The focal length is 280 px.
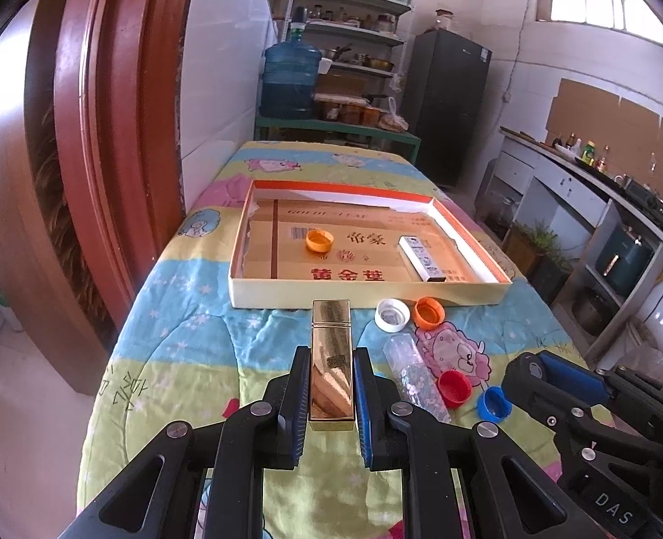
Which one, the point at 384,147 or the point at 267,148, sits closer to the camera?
the point at 267,148

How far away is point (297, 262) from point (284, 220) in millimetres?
87

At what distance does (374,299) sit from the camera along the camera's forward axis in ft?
0.82

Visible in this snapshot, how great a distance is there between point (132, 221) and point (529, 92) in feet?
8.63

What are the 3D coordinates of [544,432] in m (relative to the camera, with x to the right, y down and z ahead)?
(0.189, 0.142, 0.159)

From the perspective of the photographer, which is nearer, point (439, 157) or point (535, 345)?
point (535, 345)

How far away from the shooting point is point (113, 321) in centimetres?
36.7

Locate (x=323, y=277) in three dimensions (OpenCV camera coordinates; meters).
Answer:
(-0.008, 0.008, 0.283)

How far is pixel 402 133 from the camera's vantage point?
1282mm

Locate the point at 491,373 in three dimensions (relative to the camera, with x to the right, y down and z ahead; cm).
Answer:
(14.7, 9.4, 21.3)

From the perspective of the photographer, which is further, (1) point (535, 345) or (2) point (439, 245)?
(2) point (439, 245)

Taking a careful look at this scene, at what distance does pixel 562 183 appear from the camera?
96.2 cm

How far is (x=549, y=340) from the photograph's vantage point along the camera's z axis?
10.07 inches

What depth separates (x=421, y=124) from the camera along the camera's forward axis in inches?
80.06

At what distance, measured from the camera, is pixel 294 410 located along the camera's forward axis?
0.08 metres

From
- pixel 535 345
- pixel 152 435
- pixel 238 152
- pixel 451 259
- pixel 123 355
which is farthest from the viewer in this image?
pixel 238 152

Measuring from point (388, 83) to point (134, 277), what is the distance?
8.308ft

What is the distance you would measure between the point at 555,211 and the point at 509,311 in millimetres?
1613

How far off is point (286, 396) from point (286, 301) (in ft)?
0.50

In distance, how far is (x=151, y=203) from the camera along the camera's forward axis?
0.27m

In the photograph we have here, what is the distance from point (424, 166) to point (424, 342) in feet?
7.82

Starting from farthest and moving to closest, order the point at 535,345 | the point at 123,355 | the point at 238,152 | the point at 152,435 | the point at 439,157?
the point at 439,157, the point at 238,152, the point at 535,345, the point at 123,355, the point at 152,435

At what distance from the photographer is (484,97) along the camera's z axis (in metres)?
1.99
